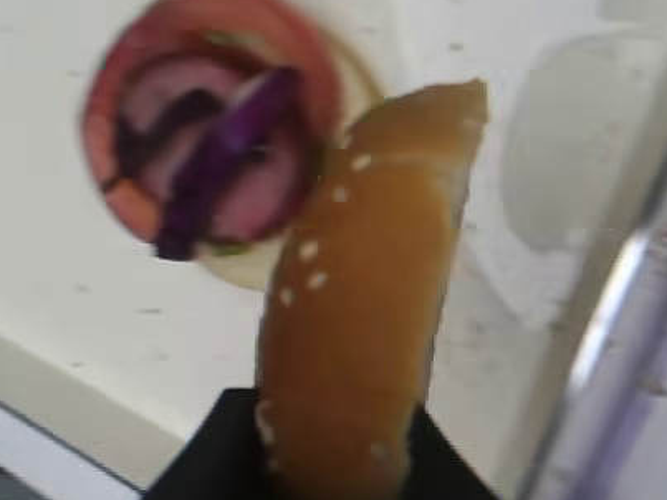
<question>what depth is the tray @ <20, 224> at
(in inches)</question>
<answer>12.4</answer>
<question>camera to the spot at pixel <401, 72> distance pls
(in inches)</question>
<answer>9.3</answer>
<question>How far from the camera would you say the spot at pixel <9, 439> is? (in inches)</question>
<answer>14.2</answer>
